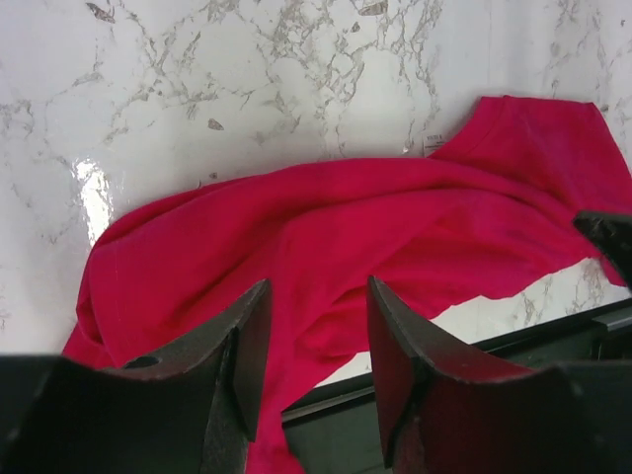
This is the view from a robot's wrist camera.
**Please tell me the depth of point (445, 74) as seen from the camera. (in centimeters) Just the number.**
32.0

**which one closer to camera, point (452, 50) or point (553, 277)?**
point (452, 50)

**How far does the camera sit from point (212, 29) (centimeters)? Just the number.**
24.8

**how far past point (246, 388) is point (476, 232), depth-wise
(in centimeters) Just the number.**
24.0

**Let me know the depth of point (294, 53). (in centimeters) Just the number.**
27.0

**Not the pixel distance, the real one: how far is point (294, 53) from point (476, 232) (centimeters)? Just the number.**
21.0

